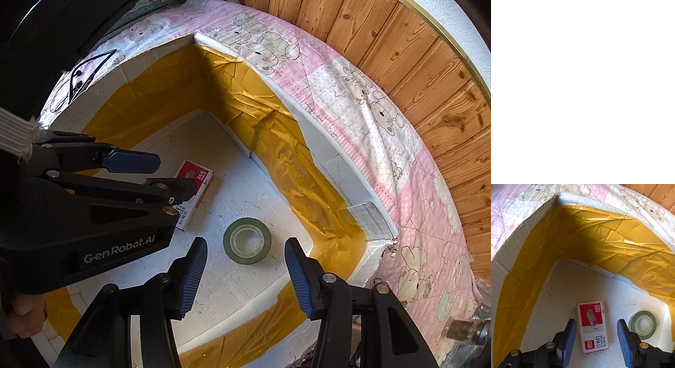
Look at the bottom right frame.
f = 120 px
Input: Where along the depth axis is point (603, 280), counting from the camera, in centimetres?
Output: I'd say 18.6 centimetres.
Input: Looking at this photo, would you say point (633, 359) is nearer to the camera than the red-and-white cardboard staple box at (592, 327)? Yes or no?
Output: Yes
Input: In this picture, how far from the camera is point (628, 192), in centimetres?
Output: Around 29.3 centimetres.
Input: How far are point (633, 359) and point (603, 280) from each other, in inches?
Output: That's roughly 5.3 inches.
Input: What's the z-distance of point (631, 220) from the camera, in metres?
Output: It's roughly 0.085 metres from the lens.
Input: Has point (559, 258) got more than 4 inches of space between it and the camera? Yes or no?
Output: Yes
